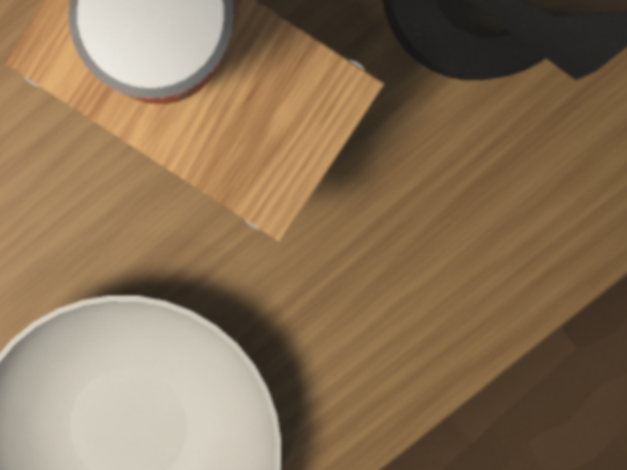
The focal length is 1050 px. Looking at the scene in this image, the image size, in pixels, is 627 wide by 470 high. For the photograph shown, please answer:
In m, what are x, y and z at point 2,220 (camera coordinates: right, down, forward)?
(-0.192, -0.009, 0.637)

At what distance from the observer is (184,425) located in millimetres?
659

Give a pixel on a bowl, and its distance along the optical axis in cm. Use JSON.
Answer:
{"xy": [123, 441], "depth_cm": 65.5}

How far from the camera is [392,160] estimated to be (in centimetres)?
66.0

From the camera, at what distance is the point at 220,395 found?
650 mm

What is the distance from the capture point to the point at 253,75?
0.537 meters

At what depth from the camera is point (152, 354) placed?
650mm

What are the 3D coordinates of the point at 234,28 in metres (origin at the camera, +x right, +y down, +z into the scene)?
(-0.040, -0.105, 0.533)

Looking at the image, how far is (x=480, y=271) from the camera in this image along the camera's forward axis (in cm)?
67.3

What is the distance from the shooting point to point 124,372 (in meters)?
0.651

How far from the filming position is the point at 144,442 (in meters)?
0.657
